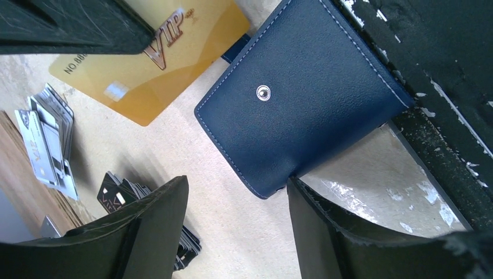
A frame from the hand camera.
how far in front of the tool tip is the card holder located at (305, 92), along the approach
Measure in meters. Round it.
0.02 metres.
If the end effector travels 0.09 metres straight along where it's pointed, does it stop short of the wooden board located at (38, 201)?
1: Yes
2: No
1
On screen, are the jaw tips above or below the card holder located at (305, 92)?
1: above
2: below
2
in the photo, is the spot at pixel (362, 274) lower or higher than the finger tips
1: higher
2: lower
2
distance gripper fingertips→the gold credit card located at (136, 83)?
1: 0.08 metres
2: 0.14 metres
1
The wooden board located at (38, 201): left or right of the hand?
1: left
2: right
1
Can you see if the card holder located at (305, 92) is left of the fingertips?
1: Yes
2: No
2
